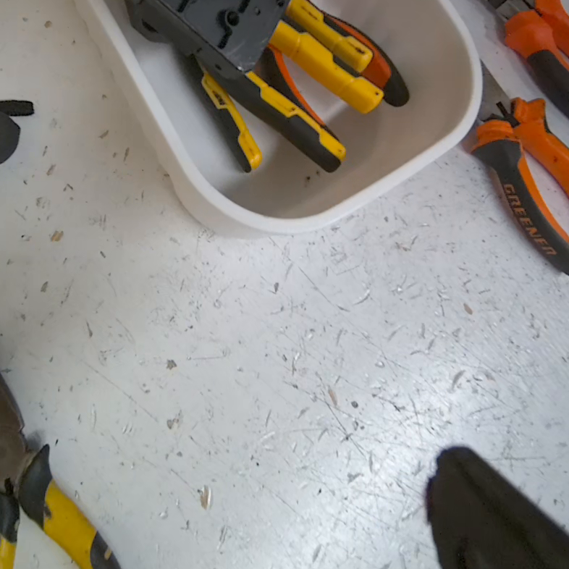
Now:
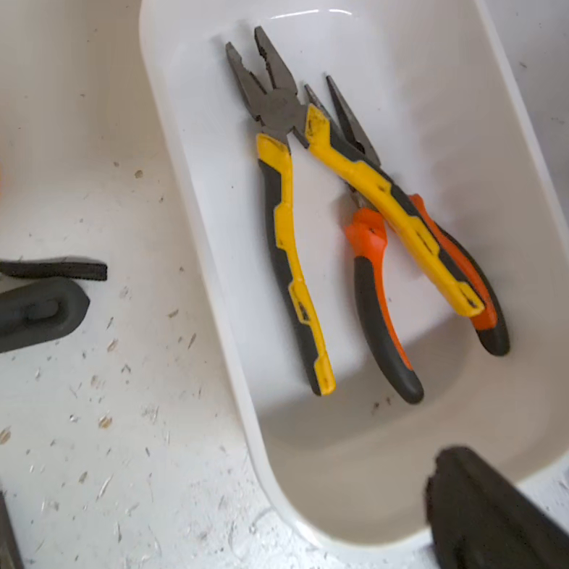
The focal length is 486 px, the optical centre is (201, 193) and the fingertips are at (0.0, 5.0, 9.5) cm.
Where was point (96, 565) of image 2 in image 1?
[72, 362]
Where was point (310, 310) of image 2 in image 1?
[225, 97]
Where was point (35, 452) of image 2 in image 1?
out of view
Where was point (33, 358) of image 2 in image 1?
out of view
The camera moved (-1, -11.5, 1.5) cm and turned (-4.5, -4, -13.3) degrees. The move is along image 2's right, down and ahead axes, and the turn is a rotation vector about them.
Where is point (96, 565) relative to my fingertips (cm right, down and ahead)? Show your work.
Same point in image 1: (72, 362)
Lens distortion: small
Without the rotation = (72, 362) rotated by (4.5, 4, 13.3) degrees = (80, 289)
Parallax in y = 289 − 565 = -276 px
Pixels from centre = 289 − 193 = 96 px
Depth = (focal length × move down − pixels from centre × move ahead) ÷ parallax = (486 × (-11.5) − 96 × 1.5) ÷ (-276) = (-5589 − 144) ÷ (-276) = -5733 ÷ (-276) = 20.8 cm
Right of the camera ≈ -4.5 cm
Down from the camera ≈ 15.0 cm
Offset = (right, down, depth) − fingertips = (-4.5, 15.0, 20.8) − (0.0, 5.0, 9.5) = (-4.5, 10.0, 11.3) cm
Is that point where the fingertips would close? no
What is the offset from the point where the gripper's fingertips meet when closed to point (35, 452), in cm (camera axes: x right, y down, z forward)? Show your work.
Same point in image 1: out of view, so can't triangulate
Depth by eye ≈ 22.1 cm
Right of the camera ≈ -7.6 cm
Down from the camera ≈ 11.1 cm
Offset = (right, down, depth) − fingertips = (-7.6, 11.1, 22.1) − (0.0, 5.0, 9.5) = (-7.6, 6.1, 12.6) cm
Is that point where the fingertips would close? no
